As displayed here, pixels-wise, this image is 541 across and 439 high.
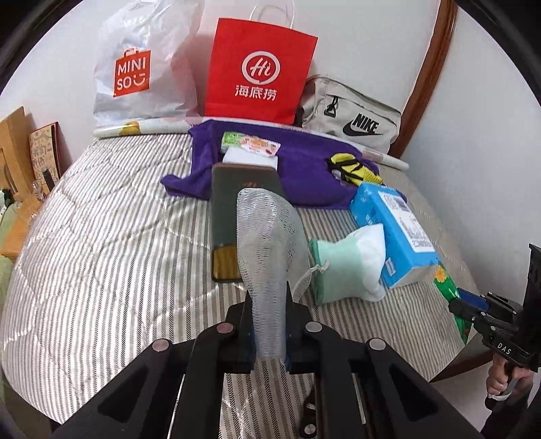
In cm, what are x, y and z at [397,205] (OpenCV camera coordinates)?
(19.9, -4.4, 27.0)

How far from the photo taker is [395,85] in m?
0.499

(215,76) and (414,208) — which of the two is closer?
(215,76)

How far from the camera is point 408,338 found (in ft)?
0.647

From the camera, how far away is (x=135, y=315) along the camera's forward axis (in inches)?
6.05

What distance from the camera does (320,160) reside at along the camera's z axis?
1.367 ft

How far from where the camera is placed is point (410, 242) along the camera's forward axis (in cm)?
21.9

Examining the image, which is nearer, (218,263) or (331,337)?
(331,337)

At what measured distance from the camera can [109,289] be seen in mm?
159

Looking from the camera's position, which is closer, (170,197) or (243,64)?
(170,197)

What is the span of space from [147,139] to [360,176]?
42.6 cm

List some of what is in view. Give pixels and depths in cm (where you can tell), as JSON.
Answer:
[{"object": "dark box", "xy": [233, 188]}, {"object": "striped bed", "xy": [101, 236], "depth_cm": 19.3}, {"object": "purple towel", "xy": [304, 168], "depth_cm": 37.5}, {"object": "white mesh pouch", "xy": [265, 243]}]

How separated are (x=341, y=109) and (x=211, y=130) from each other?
1.133ft

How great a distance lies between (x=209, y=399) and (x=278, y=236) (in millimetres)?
73

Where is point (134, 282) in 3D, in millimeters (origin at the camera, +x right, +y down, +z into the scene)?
(-133, 47, 173)

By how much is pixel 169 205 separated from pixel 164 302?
0.434 ft

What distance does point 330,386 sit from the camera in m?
0.047

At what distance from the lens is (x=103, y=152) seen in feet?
0.963
